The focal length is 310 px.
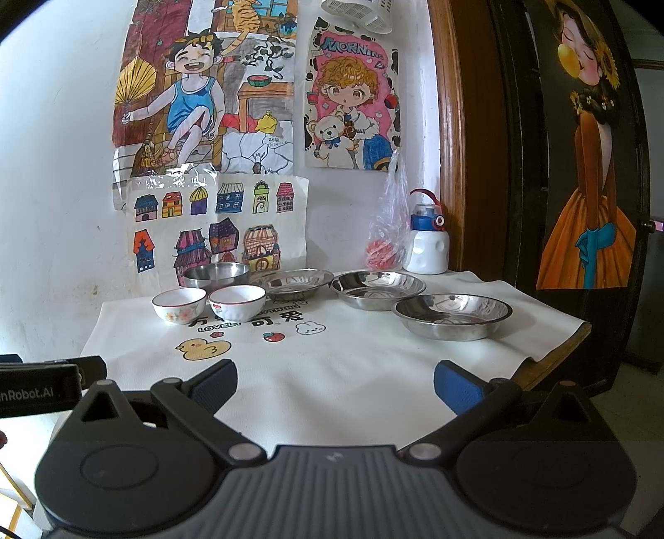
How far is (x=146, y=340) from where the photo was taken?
1.222ft

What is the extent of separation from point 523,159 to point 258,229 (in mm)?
779

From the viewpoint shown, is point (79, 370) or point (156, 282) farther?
point (156, 282)

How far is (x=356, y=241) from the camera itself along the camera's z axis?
749 millimetres

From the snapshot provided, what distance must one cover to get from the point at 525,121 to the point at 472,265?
0.495 m

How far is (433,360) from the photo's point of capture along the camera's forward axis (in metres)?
0.339

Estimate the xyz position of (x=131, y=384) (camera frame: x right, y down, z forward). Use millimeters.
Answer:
(-224, 106, 271)

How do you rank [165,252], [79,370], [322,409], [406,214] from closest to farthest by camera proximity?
[79,370] < [322,409] < [165,252] < [406,214]

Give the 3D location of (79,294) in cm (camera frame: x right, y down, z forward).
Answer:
(-52.3, 1.5, 46.9)

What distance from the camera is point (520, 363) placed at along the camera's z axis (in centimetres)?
29.1

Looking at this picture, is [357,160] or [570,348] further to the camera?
[357,160]

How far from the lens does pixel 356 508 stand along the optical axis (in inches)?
1.60

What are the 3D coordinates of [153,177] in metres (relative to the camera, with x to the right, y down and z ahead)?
(-0.354, -0.215, 0.495)

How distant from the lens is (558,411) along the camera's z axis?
64 millimetres

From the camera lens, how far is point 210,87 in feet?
1.603

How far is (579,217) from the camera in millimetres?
793

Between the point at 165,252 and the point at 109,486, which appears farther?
the point at 165,252

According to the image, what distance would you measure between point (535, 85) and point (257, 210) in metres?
0.937

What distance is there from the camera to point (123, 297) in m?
0.520

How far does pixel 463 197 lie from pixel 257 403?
666 millimetres

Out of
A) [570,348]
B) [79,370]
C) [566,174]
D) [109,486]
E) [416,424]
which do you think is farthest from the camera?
[566,174]

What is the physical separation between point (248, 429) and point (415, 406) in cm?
15.1

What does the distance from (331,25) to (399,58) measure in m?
0.218
